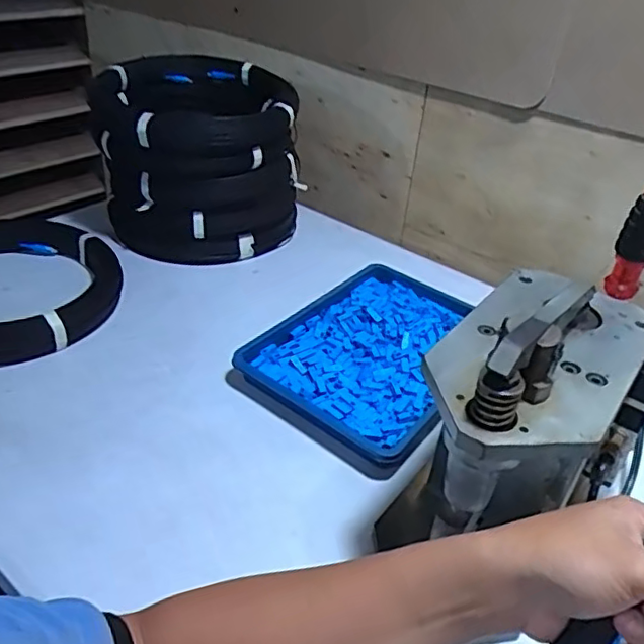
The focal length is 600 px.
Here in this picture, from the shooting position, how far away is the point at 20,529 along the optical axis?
1.797 feet

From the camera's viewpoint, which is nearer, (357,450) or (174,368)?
(357,450)

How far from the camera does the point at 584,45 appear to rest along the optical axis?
846 millimetres

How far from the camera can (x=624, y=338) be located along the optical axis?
499 mm

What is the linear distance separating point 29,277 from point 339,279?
0.451m

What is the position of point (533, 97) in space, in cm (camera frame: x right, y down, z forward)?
(31.6, -33.6, 90.1)

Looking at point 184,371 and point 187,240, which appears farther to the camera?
point 187,240

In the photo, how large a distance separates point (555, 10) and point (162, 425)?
0.756m

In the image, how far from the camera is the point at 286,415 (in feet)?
2.257

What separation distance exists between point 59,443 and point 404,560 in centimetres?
42.4

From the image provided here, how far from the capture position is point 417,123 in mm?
1012

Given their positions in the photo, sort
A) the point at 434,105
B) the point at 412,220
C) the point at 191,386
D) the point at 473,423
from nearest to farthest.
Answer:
1. the point at 473,423
2. the point at 191,386
3. the point at 434,105
4. the point at 412,220

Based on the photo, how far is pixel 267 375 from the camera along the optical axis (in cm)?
71.2

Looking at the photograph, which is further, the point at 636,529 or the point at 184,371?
the point at 184,371

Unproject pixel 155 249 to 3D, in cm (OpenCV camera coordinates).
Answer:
(-25.9, -11.3, 93.7)

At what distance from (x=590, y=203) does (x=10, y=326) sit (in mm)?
830

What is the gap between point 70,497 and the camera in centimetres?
57.6

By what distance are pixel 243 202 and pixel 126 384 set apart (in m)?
0.331

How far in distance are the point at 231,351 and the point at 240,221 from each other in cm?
25.3

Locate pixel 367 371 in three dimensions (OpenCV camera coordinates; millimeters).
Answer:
(56, 61, 747)

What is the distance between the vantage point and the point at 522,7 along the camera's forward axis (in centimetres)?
84.3

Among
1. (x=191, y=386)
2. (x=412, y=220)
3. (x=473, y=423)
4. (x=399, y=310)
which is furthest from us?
(x=412, y=220)

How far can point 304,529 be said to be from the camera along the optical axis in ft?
1.931
